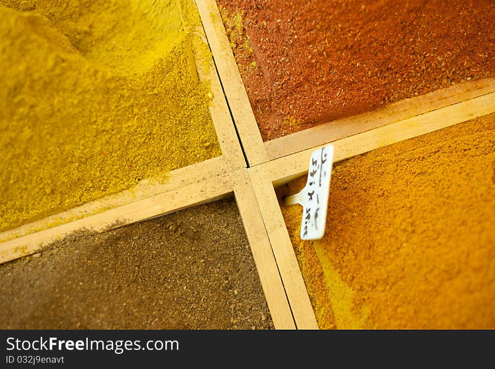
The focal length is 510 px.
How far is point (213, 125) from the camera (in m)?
0.44
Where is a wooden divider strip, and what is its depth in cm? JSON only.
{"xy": [262, 251], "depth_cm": 41.3}
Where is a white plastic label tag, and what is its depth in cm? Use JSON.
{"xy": [315, 193], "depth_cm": 38.8}
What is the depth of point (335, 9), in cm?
42.2
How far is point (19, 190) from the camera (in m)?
0.41
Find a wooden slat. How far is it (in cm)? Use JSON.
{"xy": [282, 250], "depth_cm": 41.3}
